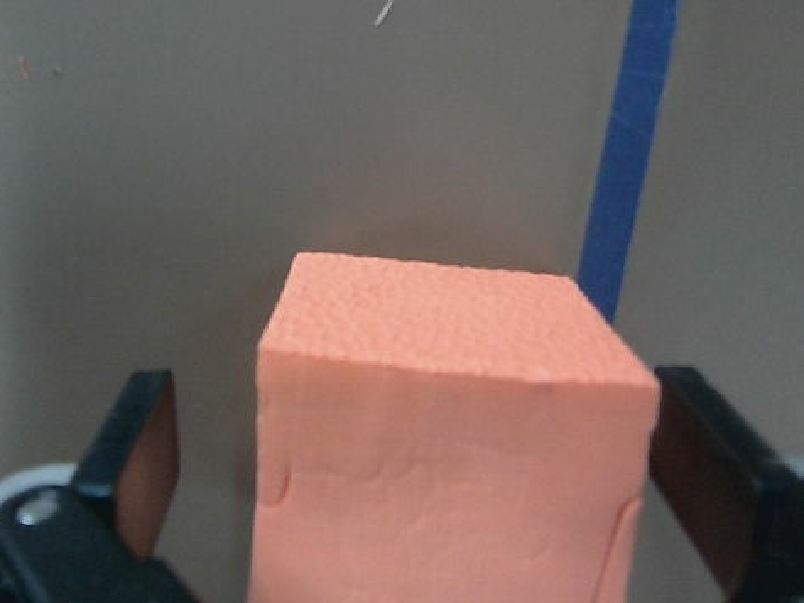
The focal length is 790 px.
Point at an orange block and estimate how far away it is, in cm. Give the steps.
Pixel: (458, 414)
Edge pixels: (258, 429), (647, 443)
Span in pixels = √((647 − 258)² + (443 − 429)²) = 389 px
True span ≈ 5.7 cm
Distance = focal length × true span / span in pixels = 790 × 5.7 / 389 = 11.6 cm
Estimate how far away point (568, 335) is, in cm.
13.4
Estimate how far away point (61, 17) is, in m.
0.167
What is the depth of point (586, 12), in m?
0.163
